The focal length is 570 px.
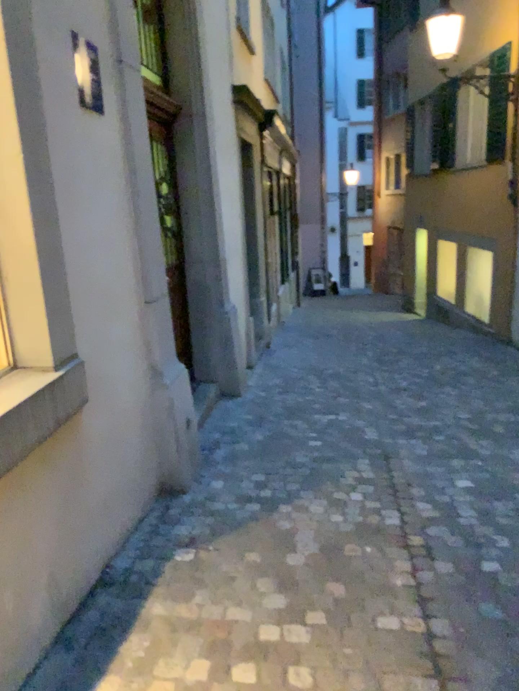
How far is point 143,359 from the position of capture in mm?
3014

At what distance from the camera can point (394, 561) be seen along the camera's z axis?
2453 mm

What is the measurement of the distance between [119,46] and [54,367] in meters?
1.66

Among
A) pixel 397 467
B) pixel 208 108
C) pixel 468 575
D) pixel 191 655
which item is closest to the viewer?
pixel 191 655

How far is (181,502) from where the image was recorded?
3064 mm

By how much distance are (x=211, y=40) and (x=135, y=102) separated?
2.09 m

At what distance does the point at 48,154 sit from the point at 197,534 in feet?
5.89

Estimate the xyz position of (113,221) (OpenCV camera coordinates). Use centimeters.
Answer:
(-67, -54, 262)

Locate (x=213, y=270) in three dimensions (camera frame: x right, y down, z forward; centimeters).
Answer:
(-38, -58, 487)

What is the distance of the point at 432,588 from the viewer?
226 cm

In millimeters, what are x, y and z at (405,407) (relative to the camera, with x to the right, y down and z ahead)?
(1229, 583, 4750)

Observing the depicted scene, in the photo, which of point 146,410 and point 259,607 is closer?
point 259,607

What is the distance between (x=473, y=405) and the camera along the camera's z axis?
15.8 feet

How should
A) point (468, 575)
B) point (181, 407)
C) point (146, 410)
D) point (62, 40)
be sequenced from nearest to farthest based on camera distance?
point (62, 40) → point (468, 575) → point (146, 410) → point (181, 407)

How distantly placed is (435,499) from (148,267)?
1985 millimetres

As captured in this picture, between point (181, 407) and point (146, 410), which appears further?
point (181, 407)

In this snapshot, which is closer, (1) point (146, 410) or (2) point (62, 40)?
(2) point (62, 40)

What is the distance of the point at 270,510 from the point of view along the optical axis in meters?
2.96

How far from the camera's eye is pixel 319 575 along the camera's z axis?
7.73 feet

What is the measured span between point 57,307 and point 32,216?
0.34 meters

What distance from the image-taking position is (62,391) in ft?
6.58

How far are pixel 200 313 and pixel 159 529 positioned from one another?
247 centimetres

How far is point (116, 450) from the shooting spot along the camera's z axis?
2.60 metres
